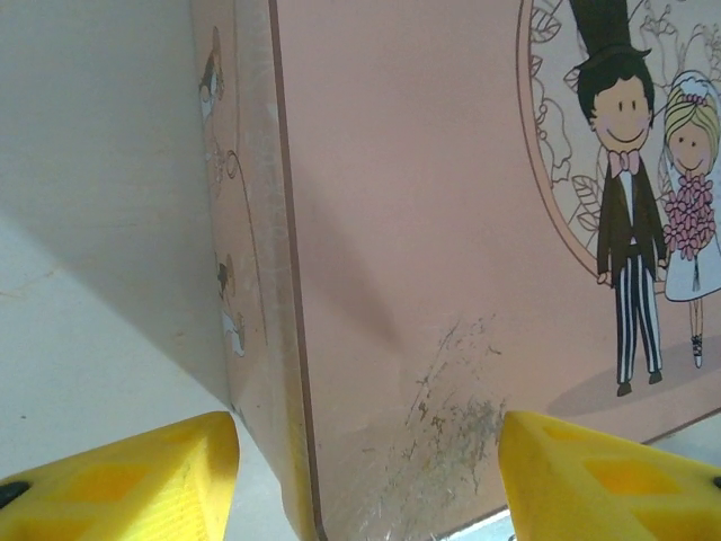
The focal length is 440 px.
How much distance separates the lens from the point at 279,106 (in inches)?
3.05

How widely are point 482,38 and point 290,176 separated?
0.055 metres

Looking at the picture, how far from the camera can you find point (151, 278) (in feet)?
0.475

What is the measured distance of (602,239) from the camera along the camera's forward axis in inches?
4.62

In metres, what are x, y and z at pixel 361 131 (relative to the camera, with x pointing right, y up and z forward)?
(0.000, 0.026, 0.084)

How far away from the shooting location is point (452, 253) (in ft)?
0.313

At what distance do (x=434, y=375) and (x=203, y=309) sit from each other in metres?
0.091

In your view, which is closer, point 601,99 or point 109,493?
point 109,493

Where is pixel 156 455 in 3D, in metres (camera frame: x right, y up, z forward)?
(-0.033, -0.030, 0.072)

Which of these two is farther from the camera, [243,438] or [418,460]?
[243,438]

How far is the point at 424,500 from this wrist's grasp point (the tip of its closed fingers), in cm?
1.9

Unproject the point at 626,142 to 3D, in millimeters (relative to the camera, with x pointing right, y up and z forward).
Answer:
(73, 35, 120)

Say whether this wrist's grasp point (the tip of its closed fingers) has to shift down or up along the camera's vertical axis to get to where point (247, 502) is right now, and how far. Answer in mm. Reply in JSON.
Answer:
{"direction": "down", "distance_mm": 51}

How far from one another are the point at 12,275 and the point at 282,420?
10.0cm

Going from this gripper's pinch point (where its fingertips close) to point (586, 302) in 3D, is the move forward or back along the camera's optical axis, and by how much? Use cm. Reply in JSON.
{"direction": "forward", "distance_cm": 2.2}

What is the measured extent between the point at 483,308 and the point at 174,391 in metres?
0.108

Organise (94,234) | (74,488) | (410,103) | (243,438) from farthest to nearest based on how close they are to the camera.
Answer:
(243,438), (94,234), (410,103), (74,488)

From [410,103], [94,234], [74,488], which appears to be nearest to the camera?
[74,488]

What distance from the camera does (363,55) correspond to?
0.273 ft

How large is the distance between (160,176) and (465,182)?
0.333 feet

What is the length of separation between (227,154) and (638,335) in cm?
12.5

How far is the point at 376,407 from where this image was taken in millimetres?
88

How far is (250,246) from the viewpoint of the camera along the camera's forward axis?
98 millimetres

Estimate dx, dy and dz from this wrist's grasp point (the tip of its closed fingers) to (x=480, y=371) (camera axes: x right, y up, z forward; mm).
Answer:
(26, 12, 7)

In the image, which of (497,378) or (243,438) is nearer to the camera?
(497,378)

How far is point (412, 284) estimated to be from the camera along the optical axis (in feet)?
0.298

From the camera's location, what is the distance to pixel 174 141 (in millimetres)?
146
